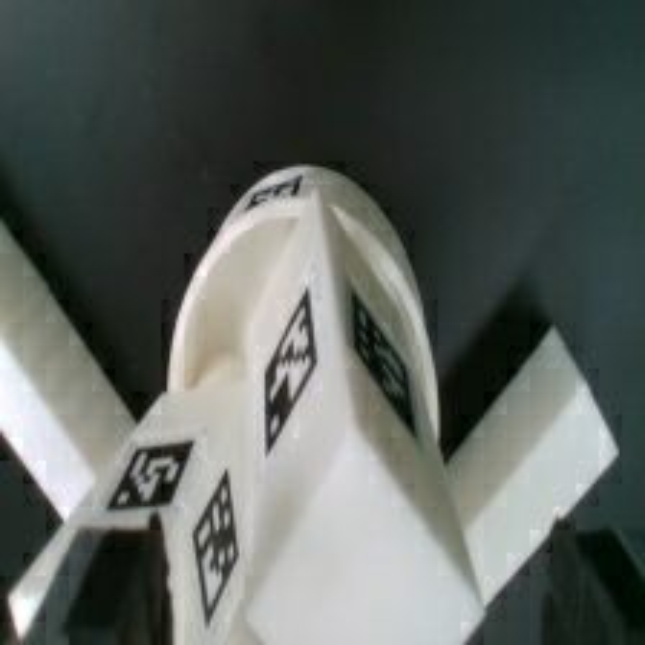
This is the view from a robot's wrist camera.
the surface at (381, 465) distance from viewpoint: 9 cm
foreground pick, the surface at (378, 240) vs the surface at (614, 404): the surface at (378, 240)
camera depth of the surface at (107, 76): 18 cm
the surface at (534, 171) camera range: 17 cm
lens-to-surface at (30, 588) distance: 12 cm
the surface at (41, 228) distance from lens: 20 cm
